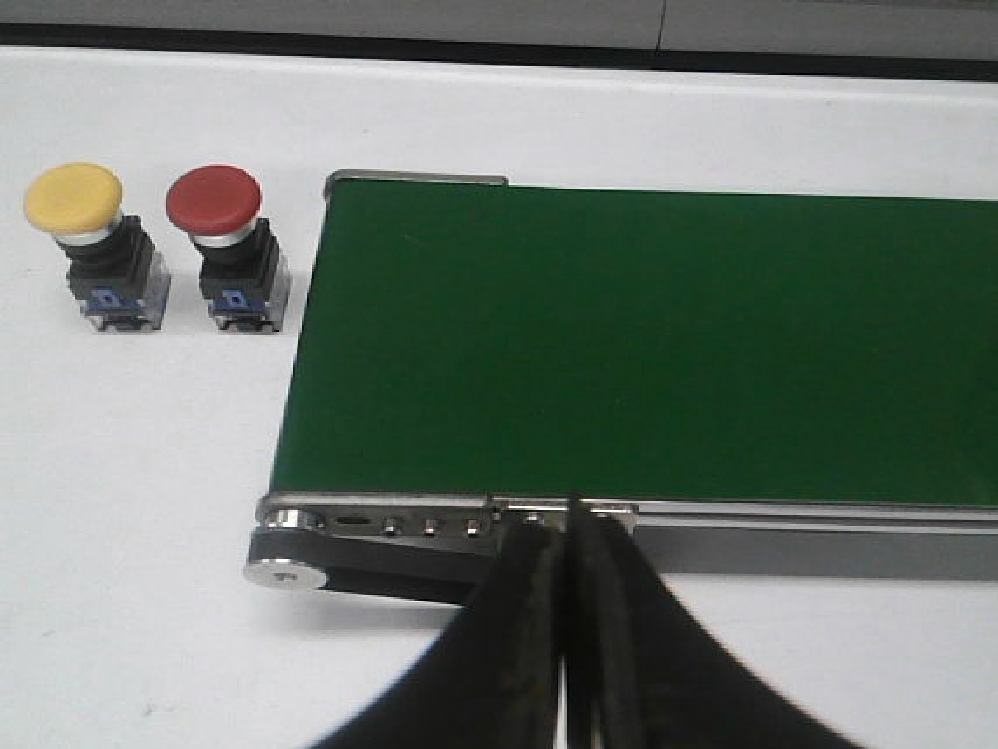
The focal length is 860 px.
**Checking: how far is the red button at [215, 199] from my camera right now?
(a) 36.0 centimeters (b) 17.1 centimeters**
(a)

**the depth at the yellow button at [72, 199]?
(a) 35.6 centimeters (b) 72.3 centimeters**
(a)

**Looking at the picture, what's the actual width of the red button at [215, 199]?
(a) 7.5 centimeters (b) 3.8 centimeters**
(b)

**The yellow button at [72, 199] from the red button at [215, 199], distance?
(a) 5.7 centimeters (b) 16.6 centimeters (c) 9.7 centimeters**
(a)

